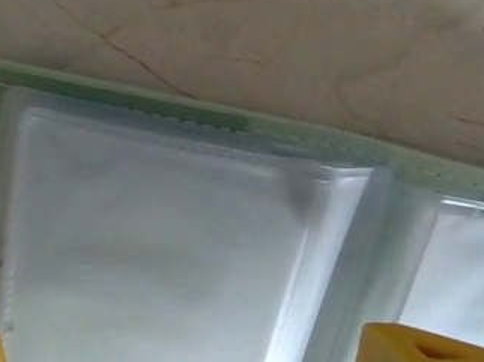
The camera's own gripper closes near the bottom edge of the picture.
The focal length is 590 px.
[request] Is the card holder near (146, 257) less than 0.3 inches from where the fingers end?
[reply] nope
